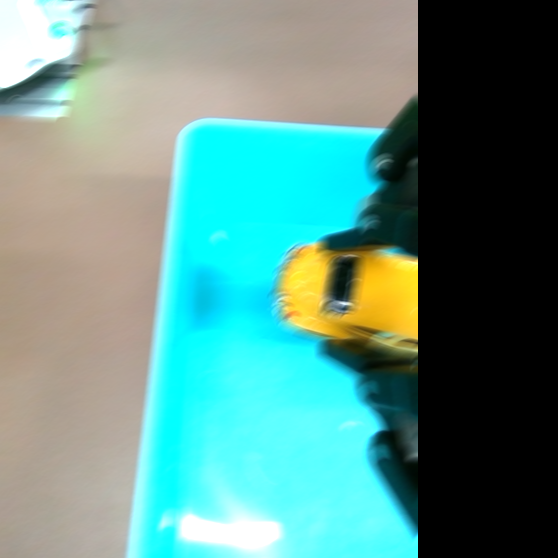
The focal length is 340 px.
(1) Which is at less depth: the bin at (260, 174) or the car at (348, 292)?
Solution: the car
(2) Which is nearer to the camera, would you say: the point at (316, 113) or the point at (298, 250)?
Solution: the point at (298, 250)
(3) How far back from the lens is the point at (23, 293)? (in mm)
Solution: 264 millimeters
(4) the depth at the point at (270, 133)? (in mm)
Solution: 198 millimeters
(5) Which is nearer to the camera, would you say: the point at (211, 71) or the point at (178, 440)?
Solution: the point at (178, 440)
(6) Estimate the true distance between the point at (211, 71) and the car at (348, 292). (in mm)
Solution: 311 millimeters
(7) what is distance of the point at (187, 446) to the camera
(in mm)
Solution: 220 millimeters
